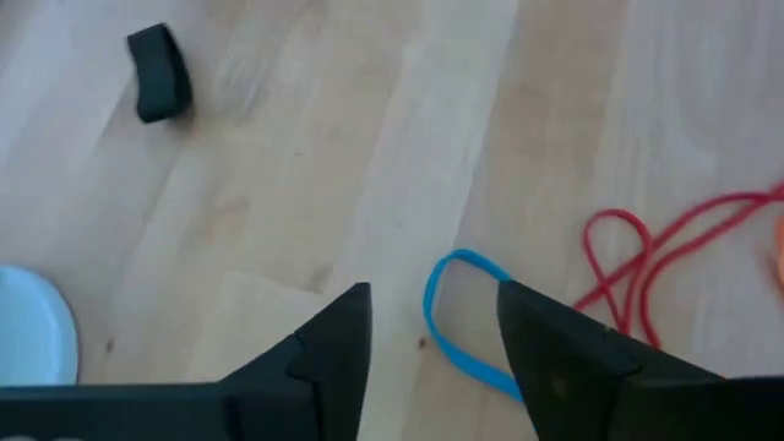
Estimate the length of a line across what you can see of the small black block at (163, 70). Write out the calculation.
Physical size: about 2.2 cm
Opposite edges: (138, 77), (184, 66)
Apparent size = sqrt((184 - 138)^2 + (77 - 66)^2) = 47 px
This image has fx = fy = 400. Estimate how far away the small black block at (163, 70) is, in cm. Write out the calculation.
Depth = focal length * physical size / apparent size = 400 * 2.2 / 47 = 18.7 cm
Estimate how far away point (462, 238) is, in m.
0.166
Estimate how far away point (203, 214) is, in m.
0.183
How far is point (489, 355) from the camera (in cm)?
15.3
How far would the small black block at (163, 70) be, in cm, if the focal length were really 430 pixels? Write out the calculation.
Depth = focal length * physical size / apparent size = 430 * 2.2 / 47 = 20.1 cm
